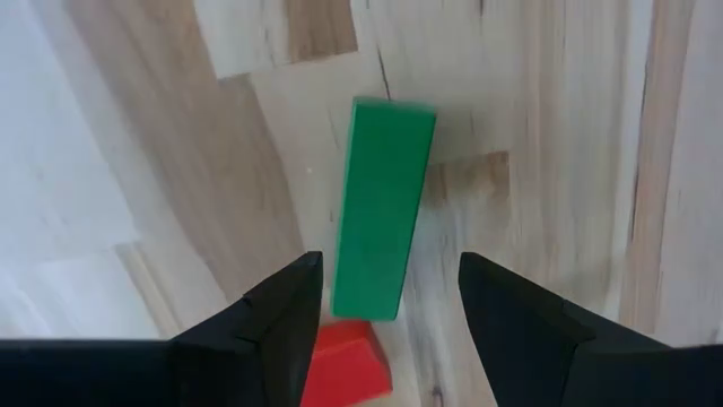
Input: Is the gripper to the left or right of the red block at (350, 378) in the image?
Output: right
Input: For moving the red block at (350, 378) to the green bar block at (392, 124), state the direction in the image: up or down.
Output: up
